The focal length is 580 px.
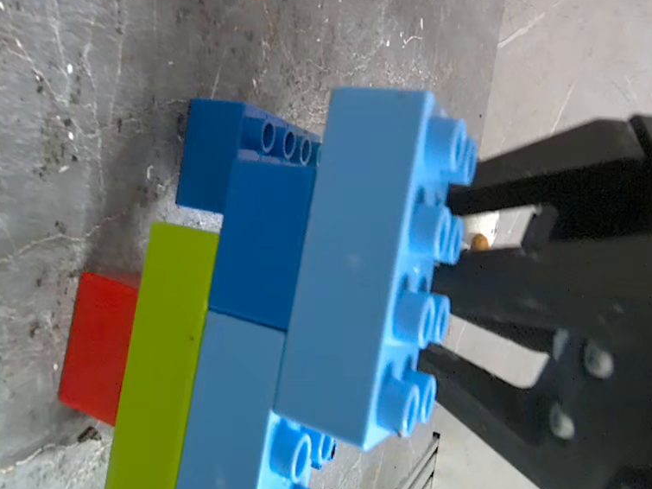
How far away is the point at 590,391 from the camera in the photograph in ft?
0.467

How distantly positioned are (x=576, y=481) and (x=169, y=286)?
102 millimetres

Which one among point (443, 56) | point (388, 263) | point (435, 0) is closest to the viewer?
point (388, 263)

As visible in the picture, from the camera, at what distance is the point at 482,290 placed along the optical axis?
13.8 cm

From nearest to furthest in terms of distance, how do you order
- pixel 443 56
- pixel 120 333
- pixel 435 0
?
pixel 120 333 → pixel 435 0 → pixel 443 56

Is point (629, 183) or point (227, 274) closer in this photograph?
point (227, 274)

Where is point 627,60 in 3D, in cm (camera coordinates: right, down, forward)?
(33.4, -20.4, 78.3)

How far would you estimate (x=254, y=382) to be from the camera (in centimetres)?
11.7

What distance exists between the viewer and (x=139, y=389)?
4.87 inches

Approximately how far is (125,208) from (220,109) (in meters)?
0.040

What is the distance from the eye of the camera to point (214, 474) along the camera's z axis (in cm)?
11.8

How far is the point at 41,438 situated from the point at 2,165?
0.066m

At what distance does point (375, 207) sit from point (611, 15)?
0.783 metres

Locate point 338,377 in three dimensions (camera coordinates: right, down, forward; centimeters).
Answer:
(0.1, 2.3, 11.4)

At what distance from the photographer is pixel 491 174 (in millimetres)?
166

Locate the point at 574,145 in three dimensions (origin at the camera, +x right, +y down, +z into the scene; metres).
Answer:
(0.059, -0.024, 0.166)

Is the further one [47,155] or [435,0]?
[435,0]

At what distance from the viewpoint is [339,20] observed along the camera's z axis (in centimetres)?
27.6

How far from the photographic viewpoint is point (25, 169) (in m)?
0.115

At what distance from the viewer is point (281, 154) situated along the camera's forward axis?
0.184 metres

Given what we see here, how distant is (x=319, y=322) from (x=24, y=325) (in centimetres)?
6.7

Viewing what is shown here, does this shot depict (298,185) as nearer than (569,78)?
Yes

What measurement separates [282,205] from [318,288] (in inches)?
0.67
